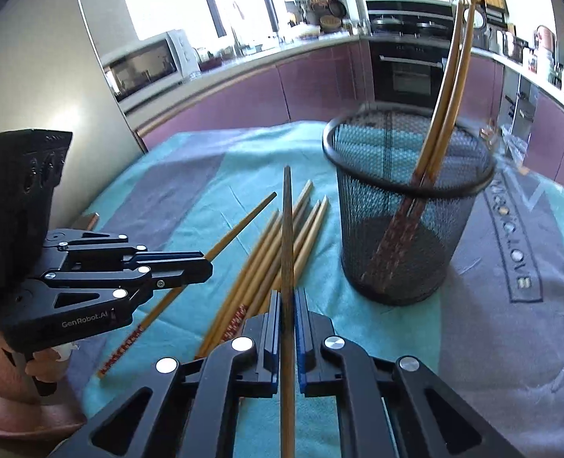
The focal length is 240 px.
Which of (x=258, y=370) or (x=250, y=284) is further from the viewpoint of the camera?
(x=250, y=284)

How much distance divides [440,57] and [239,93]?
1.904 m

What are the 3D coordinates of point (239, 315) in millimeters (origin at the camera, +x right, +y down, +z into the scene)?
(-29, 59, 157)

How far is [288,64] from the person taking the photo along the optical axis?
3.407 feet

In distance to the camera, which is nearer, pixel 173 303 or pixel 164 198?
pixel 173 303

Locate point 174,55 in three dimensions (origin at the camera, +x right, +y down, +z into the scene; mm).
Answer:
(-424, -691, 706)

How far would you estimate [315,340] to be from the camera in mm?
82

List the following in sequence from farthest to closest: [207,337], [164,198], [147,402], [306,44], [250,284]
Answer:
1. [306,44]
2. [164,198]
3. [250,284]
4. [207,337]
5. [147,402]

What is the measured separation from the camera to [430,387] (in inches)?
1.97

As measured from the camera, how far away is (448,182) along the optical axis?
4.59 inches

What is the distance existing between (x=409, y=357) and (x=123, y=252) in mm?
176

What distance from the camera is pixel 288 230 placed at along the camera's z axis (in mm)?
151

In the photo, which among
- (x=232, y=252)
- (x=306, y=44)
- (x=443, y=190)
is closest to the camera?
(x=443, y=190)

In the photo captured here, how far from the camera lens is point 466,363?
0.324ft

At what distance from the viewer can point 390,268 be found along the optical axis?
0.416 ft

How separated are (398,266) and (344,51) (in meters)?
2.113

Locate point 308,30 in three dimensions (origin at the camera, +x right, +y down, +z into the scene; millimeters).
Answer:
(209, -1638, 1501)

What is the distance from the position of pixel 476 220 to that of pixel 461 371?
0.447 feet

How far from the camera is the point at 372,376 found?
0.059 metres

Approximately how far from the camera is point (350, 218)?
0.415 feet

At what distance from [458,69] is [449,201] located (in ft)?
0.303

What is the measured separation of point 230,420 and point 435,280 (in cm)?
13.7
